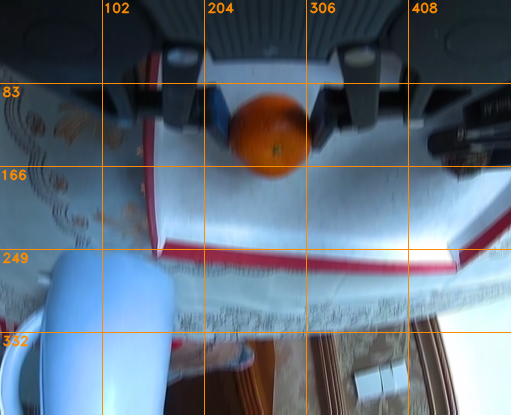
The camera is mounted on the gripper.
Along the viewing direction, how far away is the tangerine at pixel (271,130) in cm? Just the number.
12.2
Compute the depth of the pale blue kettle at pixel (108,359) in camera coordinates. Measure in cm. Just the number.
22.4
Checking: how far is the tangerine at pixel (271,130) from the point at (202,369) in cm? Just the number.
114.4
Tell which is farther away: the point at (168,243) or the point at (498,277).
point at (498,277)
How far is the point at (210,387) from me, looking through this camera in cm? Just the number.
108.9
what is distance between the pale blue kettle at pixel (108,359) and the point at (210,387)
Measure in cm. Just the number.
106.1
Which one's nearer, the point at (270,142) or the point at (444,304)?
point at (270,142)
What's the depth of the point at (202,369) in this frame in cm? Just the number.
103.5
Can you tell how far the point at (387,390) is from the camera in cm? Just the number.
73.2
